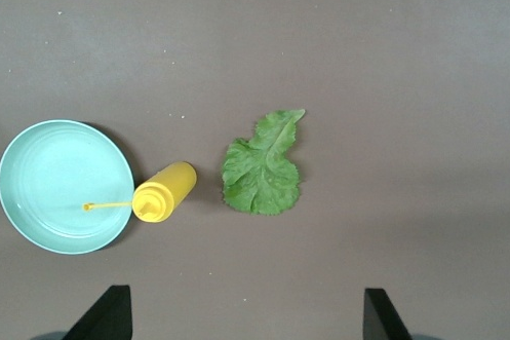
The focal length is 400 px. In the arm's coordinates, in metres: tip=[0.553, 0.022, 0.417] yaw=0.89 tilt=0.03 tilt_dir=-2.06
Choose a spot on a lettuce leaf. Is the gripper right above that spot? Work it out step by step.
Lettuce leaf: pixel (266, 166)
Going straight down, the gripper lands at: (275, 160)
Offset right in the picture: about -0.013 m
Offset up in the picture: about -0.011 m
Picture right, in the arm's axes = (cos(yaw), sin(yaw)) = (cos(0.89), sin(0.89)) = (0.629, 0.777)
Picture up, in the arm's axes = (-sin(yaw), cos(yaw)) = (-0.777, 0.629)
Move = offset right * picture right + offset up * picture up = -0.013 * (0.629, 0.777) + (-0.011) * (-0.777, 0.629) = (0.000, -0.017) m
Goal = tip + move = (0.553, 0.022) + (0.000, -0.017) = (0.553, 0.005) m
Distance to move = sqrt(0.000^2 + (-0.017)^2) = 0.017 m
Lined up (within 0.02 m)? 0.017 < 0.02, so yes
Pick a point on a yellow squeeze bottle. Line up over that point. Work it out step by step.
Yellow squeeze bottle: pixel (163, 193)
Going straight down, the gripper lands at: (275, 160)
Offset right in the picture: about -0.122 m
Offset up in the picture: about -0.019 m
Picture right, in the arm's axes = (cos(yaw), sin(yaw)) = (cos(0.89), sin(0.89)) = (0.629, 0.777)
Picture up, in the arm's axes = (-sin(yaw), cos(yaw)) = (-0.777, 0.629)
Move = offset right * picture right + offset up * picture up = -0.122 * (0.629, 0.777) + (-0.019) * (-0.777, 0.629) = (-0.062, -0.107) m
Goal = tip + move = (0.553, 0.022) + (-0.062, -0.107) = (0.491, -0.085) m
Distance to move = sqrt((-0.062)^2 + (-0.107)^2) = 0.124 m
Already lined up (within 0.02 m)? 0.124 >= 0.02, so no
